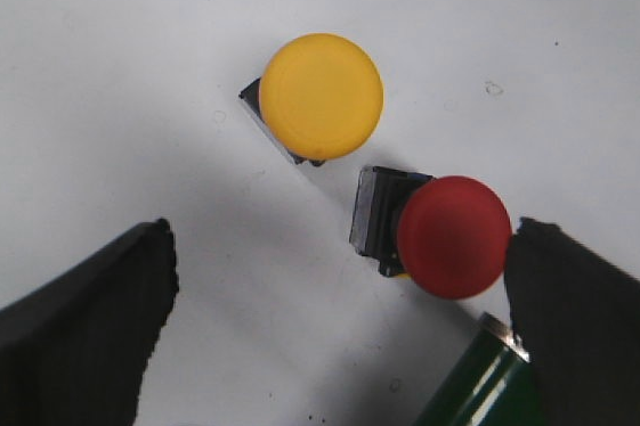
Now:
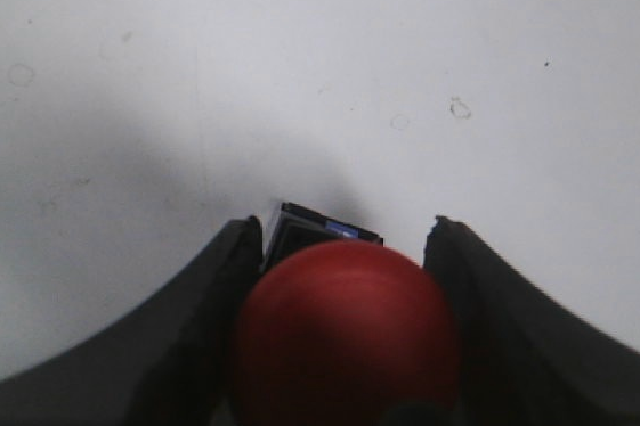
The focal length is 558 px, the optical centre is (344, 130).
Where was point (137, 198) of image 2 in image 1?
[292, 181]
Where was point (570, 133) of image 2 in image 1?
[586, 89]
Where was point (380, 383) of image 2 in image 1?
[440, 240]
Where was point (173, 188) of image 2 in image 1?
[312, 171]
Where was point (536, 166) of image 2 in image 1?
[562, 118]
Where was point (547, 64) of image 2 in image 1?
[556, 43]
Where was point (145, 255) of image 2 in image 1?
[303, 214]
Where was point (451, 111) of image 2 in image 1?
[486, 91]
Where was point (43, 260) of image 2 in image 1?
[248, 223]
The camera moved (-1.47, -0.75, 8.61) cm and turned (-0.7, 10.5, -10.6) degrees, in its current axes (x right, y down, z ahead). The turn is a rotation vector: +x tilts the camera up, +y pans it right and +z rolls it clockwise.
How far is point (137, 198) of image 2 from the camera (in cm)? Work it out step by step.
Match in image 1: (292, 181)
Lens distortion: small
Corrected for the turn = (292, 181) rotated by (0.7, -10.5, 10.6) degrees = (178, 155)
Shift in y = 155 − 198 = -43 px
Pixels from centre = 155 − 130 = 25 px
Depth = (focal length × move down − pixels from centre × move ahead) / shift = (558 × (-0.75) − 25 × 8.61) / (-43) = (-418.5 − 215.25) / (-43) = -633.75 / (-43) = 14.7 cm
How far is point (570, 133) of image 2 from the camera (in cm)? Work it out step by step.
Match in image 1: (586, 89)
Lens distortion: small
Corrected for the turn = (586, 89) rotated by (0.7, -10.5, 10.6) degrees = (477, 118)
Shift in x = 477 − 570 = -93 px
Pixels from centre = 477 − 344 = 133 px
Depth = (focal length × move right − pixels from centre × move ahead) / shift = (558 × (-1.47) − 133 × 8.61) / (-93) = (-820.26 − 1145.13) / (-93) = -1965.39 / (-93) = 21.1 cm
